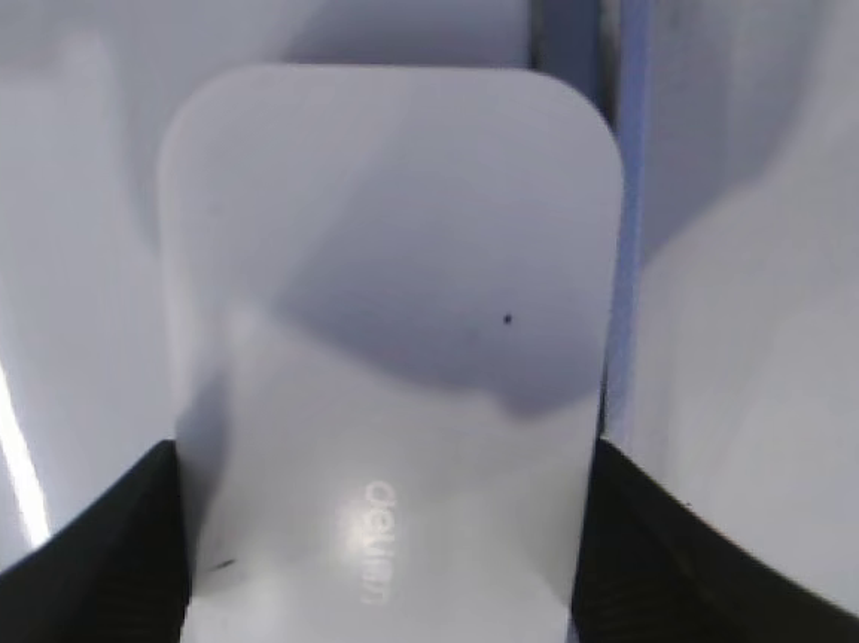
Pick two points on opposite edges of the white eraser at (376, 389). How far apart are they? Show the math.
Physical size ≈ 5.9 cm
Edges: (177, 389), (597, 389)
Size in the image = 597 - 177 = 420 px
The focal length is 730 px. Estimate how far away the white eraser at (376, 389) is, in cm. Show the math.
Distance = focal length * physical size / size in the image = 730 * 5.9 / 420 = 10.3 cm
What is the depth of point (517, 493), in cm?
10.8
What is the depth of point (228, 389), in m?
0.104
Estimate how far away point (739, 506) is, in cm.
16.0
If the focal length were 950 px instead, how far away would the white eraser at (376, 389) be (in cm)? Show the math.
Distance = focal length * physical size / size in the image = 950 * 5.9 / 420 = 13.3 cm
